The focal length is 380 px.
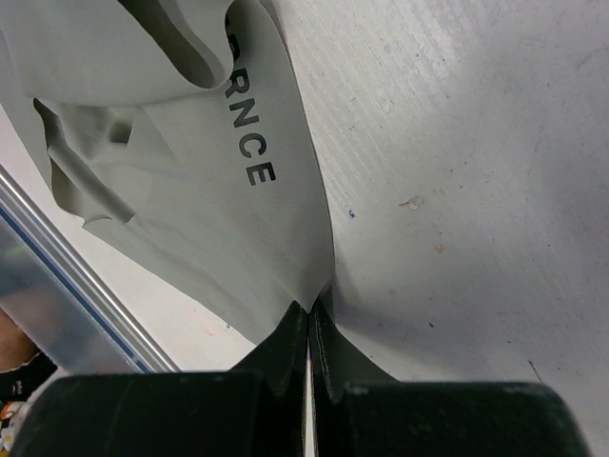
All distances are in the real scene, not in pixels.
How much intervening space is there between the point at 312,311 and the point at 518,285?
0.203ft

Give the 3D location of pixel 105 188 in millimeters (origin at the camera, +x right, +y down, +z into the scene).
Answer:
(-102, -23, 183)

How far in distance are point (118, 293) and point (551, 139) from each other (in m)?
0.29

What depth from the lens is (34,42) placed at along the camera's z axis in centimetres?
12.5

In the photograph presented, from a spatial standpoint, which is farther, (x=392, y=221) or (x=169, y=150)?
(x=169, y=150)

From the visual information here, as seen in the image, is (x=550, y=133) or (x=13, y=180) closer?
(x=550, y=133)

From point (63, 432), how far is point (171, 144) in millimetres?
103

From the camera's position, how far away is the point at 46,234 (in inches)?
11.40

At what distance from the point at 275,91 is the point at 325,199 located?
34 mm

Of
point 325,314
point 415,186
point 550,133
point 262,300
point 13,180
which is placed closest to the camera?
point 550,133

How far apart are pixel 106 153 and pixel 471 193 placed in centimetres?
14.3

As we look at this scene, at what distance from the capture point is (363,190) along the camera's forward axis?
0.11 m

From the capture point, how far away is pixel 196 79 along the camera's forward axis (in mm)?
100

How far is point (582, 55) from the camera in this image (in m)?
0.07

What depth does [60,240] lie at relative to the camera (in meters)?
0.28

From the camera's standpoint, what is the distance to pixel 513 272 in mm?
95

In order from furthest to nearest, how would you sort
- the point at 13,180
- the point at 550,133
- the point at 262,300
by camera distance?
1. the point at 13,180
2. the point at 262,300
3. the point at 550,133

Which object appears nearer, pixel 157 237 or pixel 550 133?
pixel 550 133

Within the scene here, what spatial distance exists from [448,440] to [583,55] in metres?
0.07

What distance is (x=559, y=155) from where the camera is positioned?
7.5cm

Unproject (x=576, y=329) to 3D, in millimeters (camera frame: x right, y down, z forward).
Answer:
(67, 24, 94)

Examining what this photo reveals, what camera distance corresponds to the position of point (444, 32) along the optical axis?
0.242 feet

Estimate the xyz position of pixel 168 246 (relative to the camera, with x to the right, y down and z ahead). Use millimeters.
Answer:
(-70, 6, 181)
